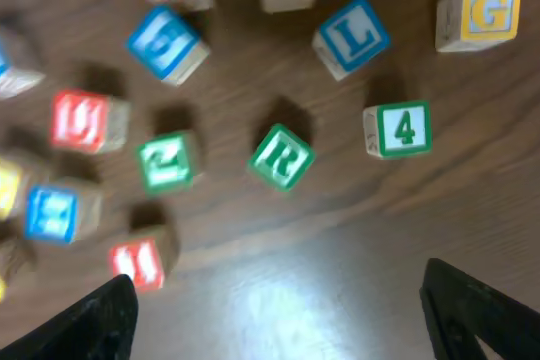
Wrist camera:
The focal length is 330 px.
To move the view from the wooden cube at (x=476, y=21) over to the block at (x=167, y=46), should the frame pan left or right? left
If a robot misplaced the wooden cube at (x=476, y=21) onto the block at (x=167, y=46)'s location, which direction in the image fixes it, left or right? right
